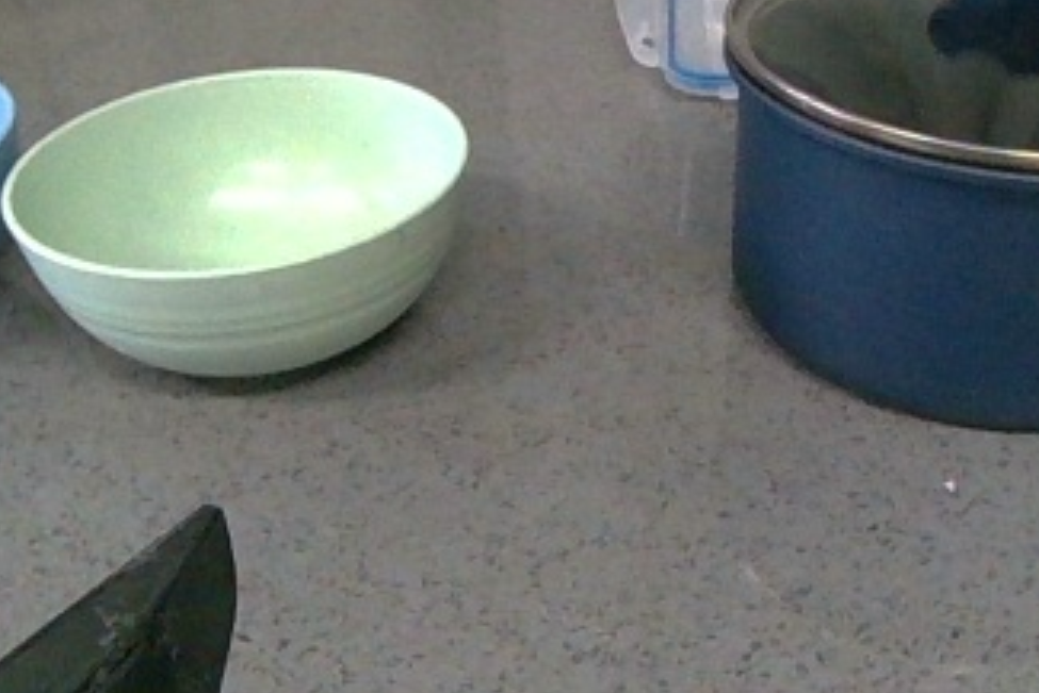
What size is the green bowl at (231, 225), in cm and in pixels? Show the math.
Actual size ≈ 12.4 cm
Edges: (7, 223), (452, 223)
Size in the image = 452 − 7 = 445 px
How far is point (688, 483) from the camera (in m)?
0.340
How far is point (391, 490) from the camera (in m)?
0.340
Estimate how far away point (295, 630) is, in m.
0.296
